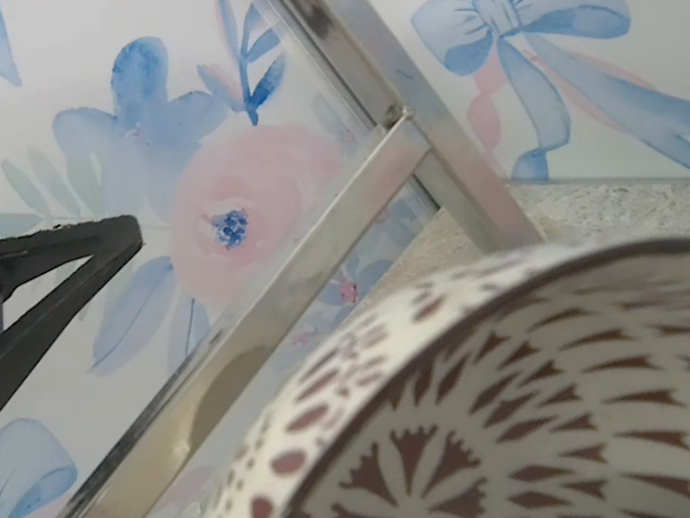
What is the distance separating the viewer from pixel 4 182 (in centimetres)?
39.8

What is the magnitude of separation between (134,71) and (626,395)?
39.0 centimetres

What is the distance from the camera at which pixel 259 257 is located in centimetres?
49.0

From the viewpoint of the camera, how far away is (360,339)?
3.22 inches

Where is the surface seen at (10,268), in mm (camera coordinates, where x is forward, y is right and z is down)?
(237, -128, 4)

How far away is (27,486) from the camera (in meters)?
0.42

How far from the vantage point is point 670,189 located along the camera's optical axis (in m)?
0.36

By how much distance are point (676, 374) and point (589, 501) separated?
0.03 m

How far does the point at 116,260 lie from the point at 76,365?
0.799ft

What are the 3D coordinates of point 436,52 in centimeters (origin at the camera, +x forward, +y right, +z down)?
(44.8, 5.2, -12.3)

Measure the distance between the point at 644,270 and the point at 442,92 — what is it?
390mm

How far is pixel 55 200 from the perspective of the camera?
416mm

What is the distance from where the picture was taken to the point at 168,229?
0.46 m

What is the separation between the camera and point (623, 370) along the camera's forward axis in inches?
4.68

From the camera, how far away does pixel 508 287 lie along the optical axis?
0.08m

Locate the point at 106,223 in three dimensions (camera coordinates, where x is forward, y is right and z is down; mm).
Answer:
(231, -87, -12)

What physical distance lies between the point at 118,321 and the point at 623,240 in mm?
402
